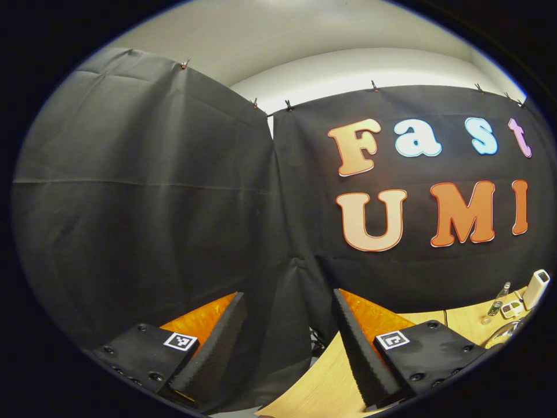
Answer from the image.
Prompt: Is the spot at pixel 329,341 more remote from the camera than the spot at pixel 212,99?
Response: yes

Prompt: What is the direct line distance between the spot at pixel 289,201 and the spot at pixel 325,279 in inches? Just the number.
Response: 22.2

Prompt: Estimate the distance that separates the spot at pixel 141,161 and the spot at pixel 212,99. (Unit: inches) Just the number.
Response: 20.7

Prompt: Which of the two, the spot at pixel 135,276 or the spot at pixel 141,161, is further from the camera?
Response: spot at pixel 141,161

Prompt: What's the depth to the spot at pixel 289,201 in inches? Just the number.
Response: 41.9

Prompt: What's the depth of the spot at pixel 225,225 in this frame in inches? Just the number.
Response: 27.7

Prompt: How far is the spot at pixel 325,279 from me, looking through this camera in inches? Just the number.
Response: 39.1

Prompt: Give me the direct distance from the spot at pixel 329,341 to the spot at pixel 225,225. (Unit: inches) Just the number.
Response: 45.7

